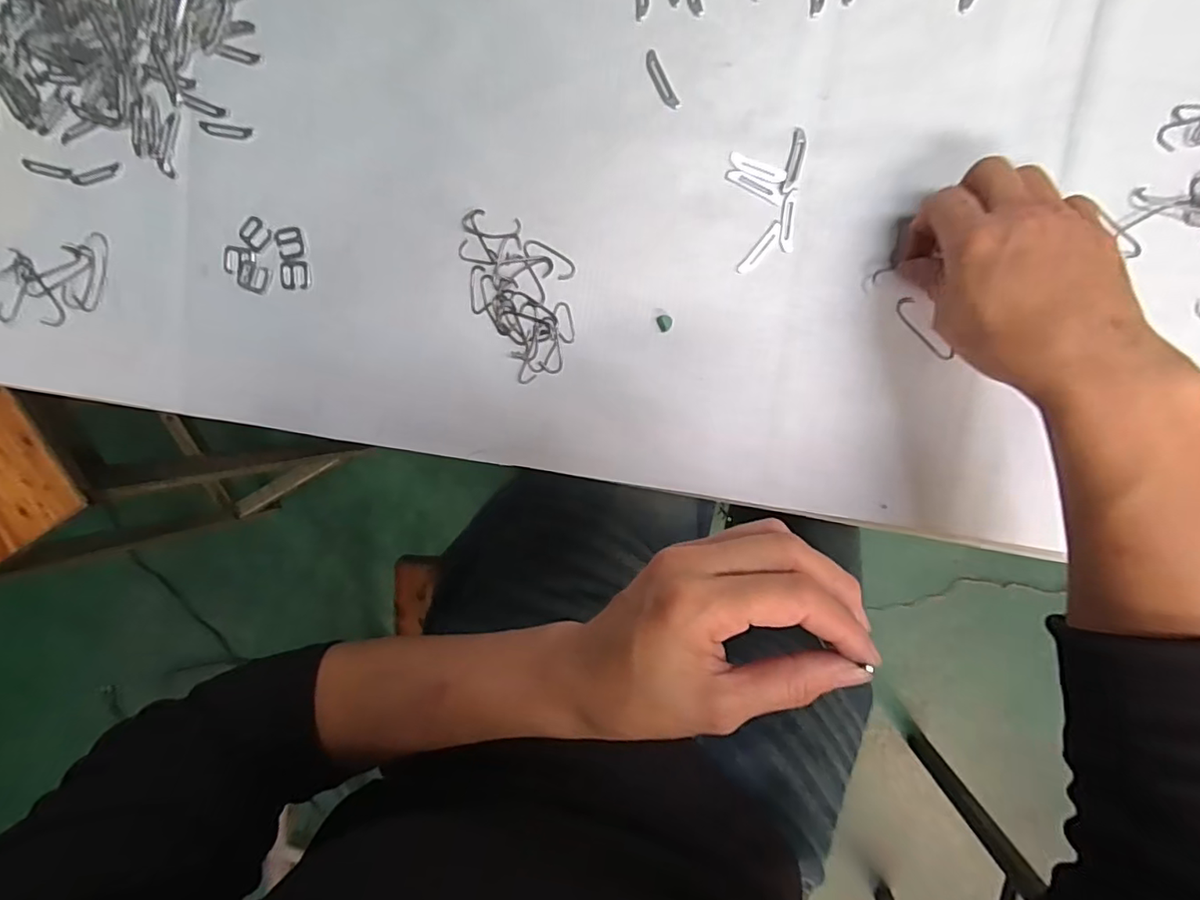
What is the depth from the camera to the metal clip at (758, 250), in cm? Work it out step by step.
Edges: (780, 224), (741, 274)
Physical size parallel to the image plane ≈ 3.6 cm
Apparent size = √((780 - 741)² + (274 - 224)²) = 63 px
Focal length ≈ 550 px
Distance = focal length × physical size / apparent size = 550 × 3.6 / 63 = 31.4 cm
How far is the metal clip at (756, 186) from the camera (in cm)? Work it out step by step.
Edges: (725, 174), (780, 191)
Physical size parallel to the image plane ≈ 3.3 cm
Apparent size = √((780 - 725)² + (191 - 174)²) = 58 px
Distance = focal length × physical size / apparent size = 550 × 3.3 / 58 = 31.3 cm
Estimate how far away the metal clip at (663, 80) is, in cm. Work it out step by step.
Edges: (646, 52), (675, 109)
Physical size parallel to the image plane ≈ 3.6 cm
Apparent size = √((675 - 646)² + (109 - 52)²) = 64 px
Distance = focal length × physical size / apparent size = 550 × 3.6 / 64 = 30.9 cm
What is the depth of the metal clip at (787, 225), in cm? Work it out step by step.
Edges: (791, 191), (785, 253)
Physical size parallel to the image plane ≈ 3.6 cm
Apparent size = √((791 - 785)² + (253 - 191)²) = 62 px
Distance = focal length × physical size / apparent size = 550 × 3.6 / 62 = 31.9 cm
